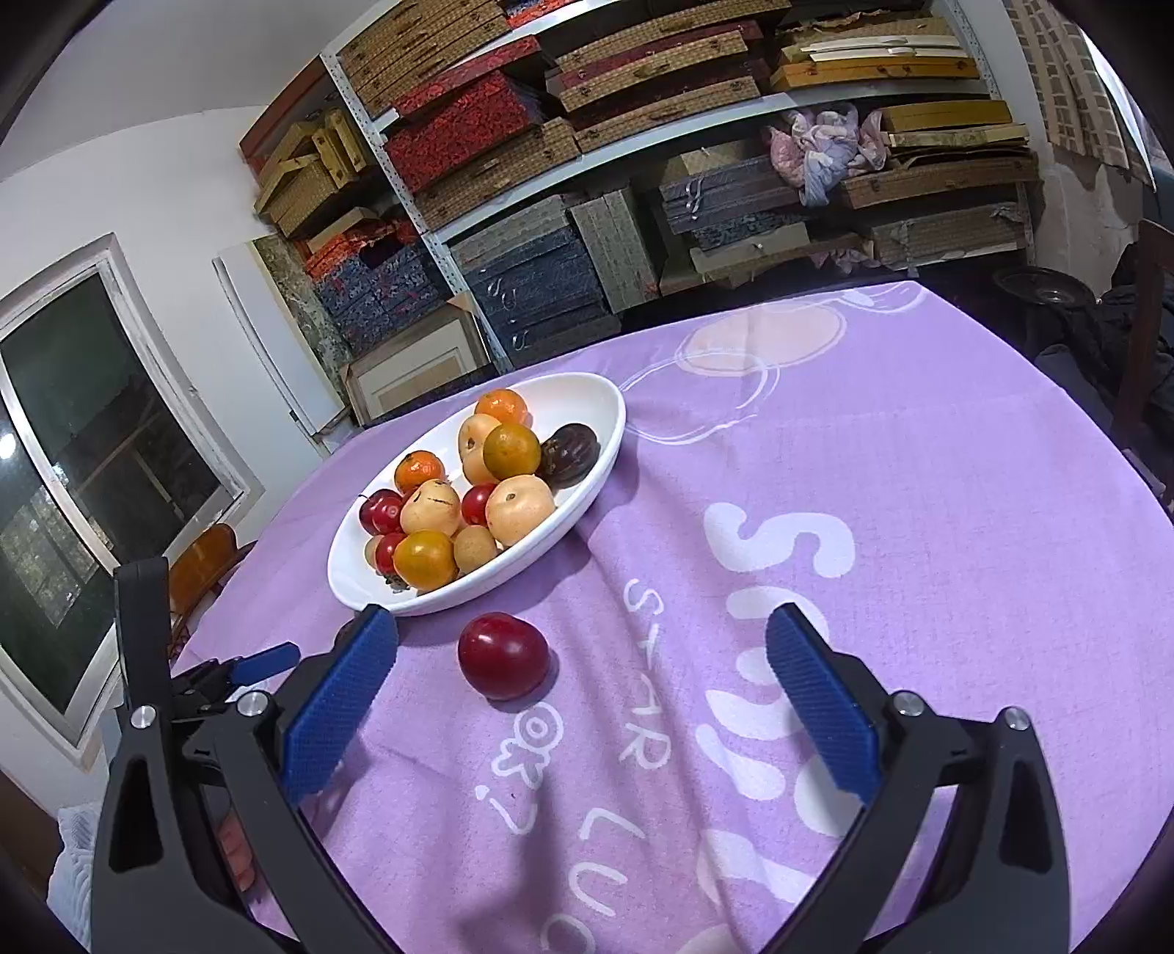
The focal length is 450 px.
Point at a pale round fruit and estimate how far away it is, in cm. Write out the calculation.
Pixel: (519, 505)
Edges: (489, 529), (544, 482)
Apparent span = √((544 - 489)² + (529 - 482)²) = 72 px
Real span ≈ 4.1 cm
Depth = focal length · real span / apparent span = 450 · 4.1 / 72 = 25.6 cm
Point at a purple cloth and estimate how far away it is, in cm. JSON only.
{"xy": [853, 455], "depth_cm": 21.5}
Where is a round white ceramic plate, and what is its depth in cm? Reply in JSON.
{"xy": [556, 398], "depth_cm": 38.2}
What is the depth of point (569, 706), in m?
0.178
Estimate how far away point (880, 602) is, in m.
0.147
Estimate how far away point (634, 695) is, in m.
0.164
